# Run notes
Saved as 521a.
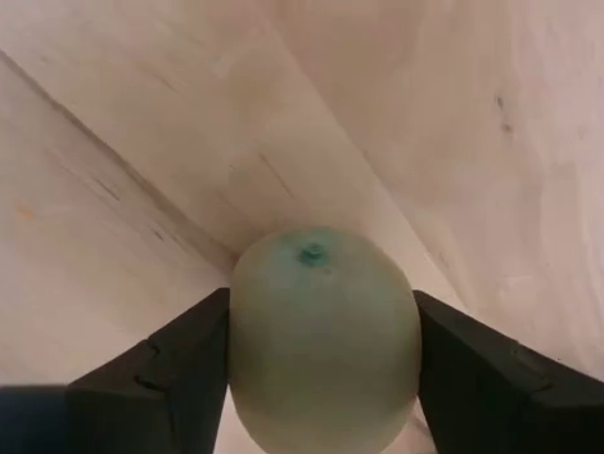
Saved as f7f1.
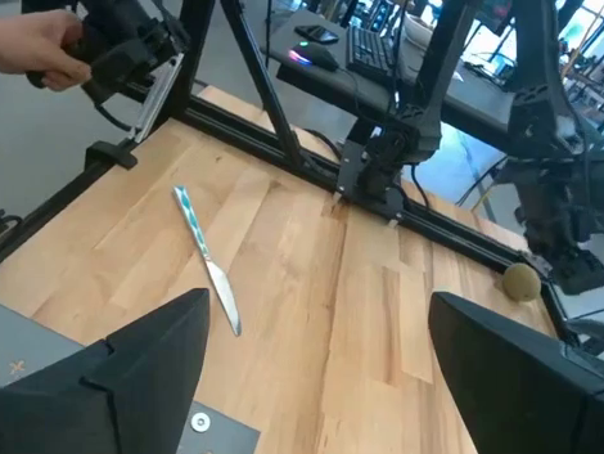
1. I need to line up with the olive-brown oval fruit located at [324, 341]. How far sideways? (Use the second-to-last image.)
0.3 cm left
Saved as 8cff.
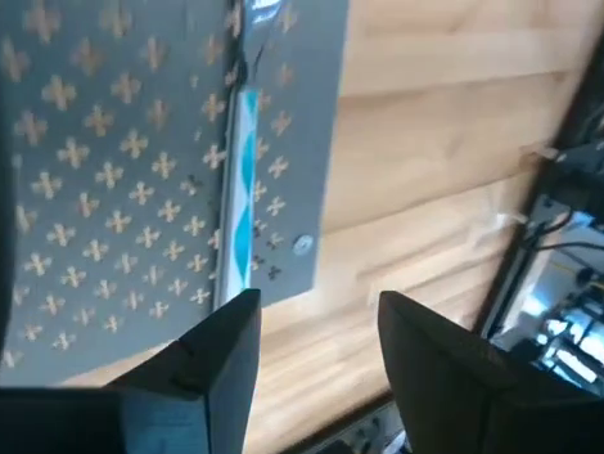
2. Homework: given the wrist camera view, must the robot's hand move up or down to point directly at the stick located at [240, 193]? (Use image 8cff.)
up
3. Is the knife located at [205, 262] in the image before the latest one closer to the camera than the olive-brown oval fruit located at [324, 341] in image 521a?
nope
